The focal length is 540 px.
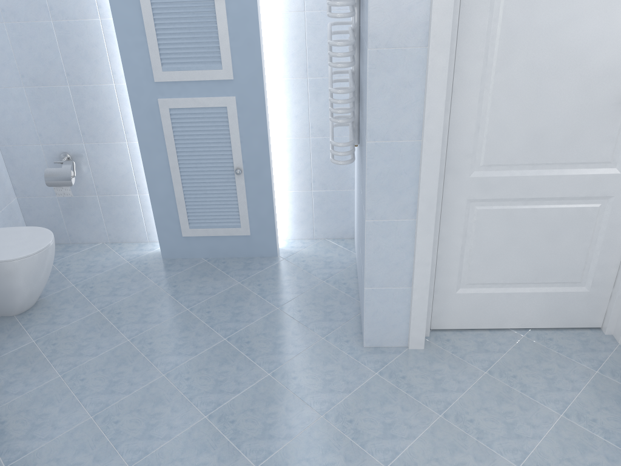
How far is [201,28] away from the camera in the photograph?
2.58 metres

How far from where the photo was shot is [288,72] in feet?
9.41

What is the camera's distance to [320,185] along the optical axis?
3.19 m

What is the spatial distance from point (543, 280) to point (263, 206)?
150cm

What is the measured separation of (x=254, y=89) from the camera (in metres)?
2.72

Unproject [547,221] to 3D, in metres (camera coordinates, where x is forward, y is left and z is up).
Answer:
(2.27, -1.00, 0.05)

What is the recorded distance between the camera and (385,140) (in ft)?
6.55

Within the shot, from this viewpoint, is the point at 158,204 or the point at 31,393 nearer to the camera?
the point at 31,393

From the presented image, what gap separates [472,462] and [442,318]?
28.8 inches

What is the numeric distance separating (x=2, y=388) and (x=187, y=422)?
0.88m

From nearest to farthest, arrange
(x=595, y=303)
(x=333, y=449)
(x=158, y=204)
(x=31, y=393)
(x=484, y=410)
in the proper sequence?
(x=333, y=449), (x=484, y=410), (x=31, y=393), (x=595, y=303), (x=158, y=204)

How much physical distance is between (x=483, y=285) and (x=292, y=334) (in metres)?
0.92

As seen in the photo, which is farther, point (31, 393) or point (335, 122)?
point (31, 393)

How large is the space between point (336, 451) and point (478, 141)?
1.31 meters

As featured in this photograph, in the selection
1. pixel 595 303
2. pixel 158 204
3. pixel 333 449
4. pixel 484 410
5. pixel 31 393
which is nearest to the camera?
pixel 333 449

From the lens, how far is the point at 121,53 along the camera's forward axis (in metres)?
2.65

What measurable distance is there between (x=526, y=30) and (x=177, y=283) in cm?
212

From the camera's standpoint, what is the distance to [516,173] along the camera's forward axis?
7.12 feet

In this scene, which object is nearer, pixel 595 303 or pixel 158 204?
pixel 595 303

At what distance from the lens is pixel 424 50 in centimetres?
183

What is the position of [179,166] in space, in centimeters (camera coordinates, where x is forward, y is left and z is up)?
(294, 71, 36)

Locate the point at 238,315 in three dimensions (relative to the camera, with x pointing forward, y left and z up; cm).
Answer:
(274, 37, -42)

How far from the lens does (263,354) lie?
2479 mm
